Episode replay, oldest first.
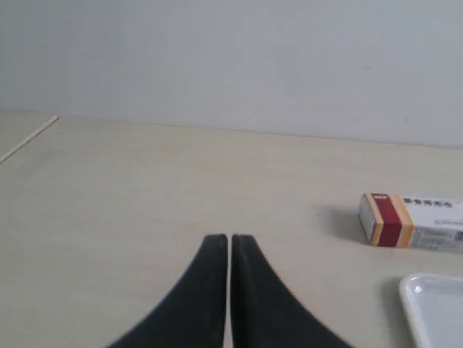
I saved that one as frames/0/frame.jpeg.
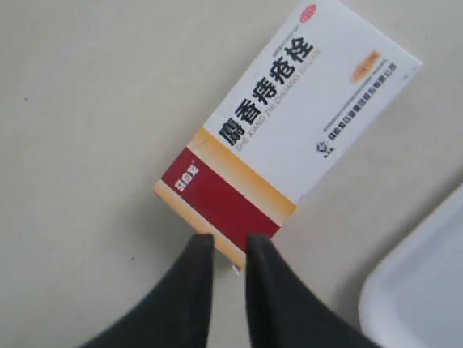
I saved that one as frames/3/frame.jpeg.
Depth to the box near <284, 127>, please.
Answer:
186mm
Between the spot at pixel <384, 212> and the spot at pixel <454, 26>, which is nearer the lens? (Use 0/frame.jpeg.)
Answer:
the spot at pixel <384, 212>
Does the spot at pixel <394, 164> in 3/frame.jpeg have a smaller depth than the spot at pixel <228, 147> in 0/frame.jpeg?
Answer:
yes
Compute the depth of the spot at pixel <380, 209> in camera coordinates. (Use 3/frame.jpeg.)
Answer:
210mm
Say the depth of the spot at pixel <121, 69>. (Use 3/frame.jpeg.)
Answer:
232mm
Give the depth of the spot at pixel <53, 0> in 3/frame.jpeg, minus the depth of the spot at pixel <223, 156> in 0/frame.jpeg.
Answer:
-382mm
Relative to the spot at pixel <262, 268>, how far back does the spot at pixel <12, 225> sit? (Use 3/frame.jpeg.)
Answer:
158mm
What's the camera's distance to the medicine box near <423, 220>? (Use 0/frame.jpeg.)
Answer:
441mm
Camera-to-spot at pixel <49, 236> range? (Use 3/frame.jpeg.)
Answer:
248mm
